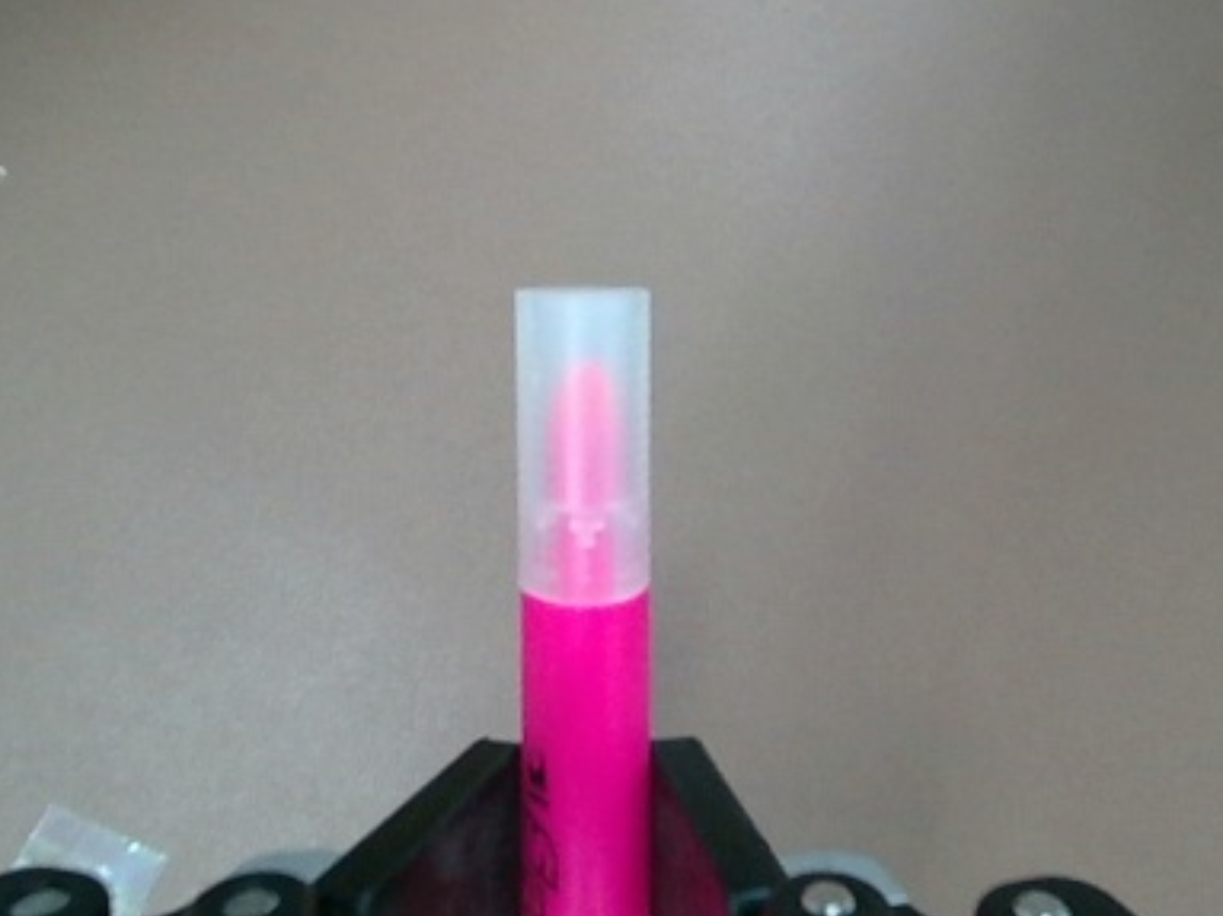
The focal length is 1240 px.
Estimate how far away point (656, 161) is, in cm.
40.1
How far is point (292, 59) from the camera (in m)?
0.39
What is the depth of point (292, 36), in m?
0.40
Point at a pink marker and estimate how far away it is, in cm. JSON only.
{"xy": [582, 336], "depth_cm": 14.0}
